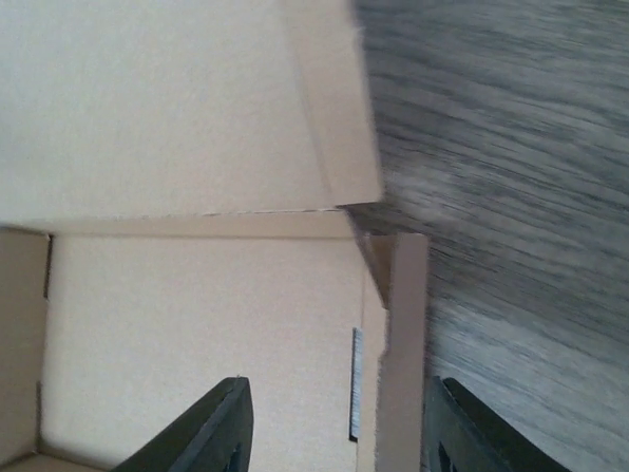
jaw alignment to the box at pixel (188, 143)	left by 2 inches and up by 2 inches
TCP to the box at pixel (188, 143) along tool axis	3 inches
